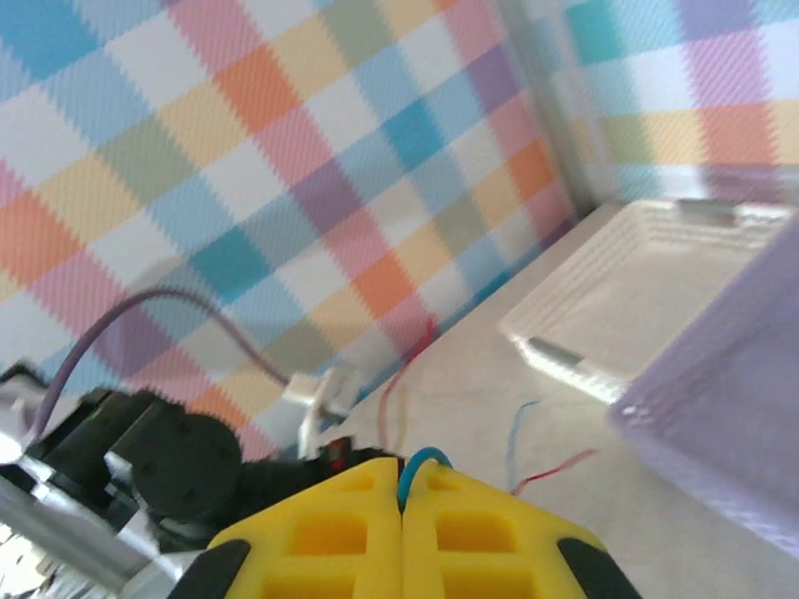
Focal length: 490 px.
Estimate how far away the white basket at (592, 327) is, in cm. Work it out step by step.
True size: about 30.0 cm
Edges: (546, 373), (715, 203)
Size in pixels = sqrt((715 - 546)^2 + (373 - 203)^2) = 240 px
Depth = focal length * true size / size in pixels = 490 * 30.0 / 240 = 61.2 cm
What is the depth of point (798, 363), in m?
0.482
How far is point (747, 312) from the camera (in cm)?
51.6
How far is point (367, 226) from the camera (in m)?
0.786
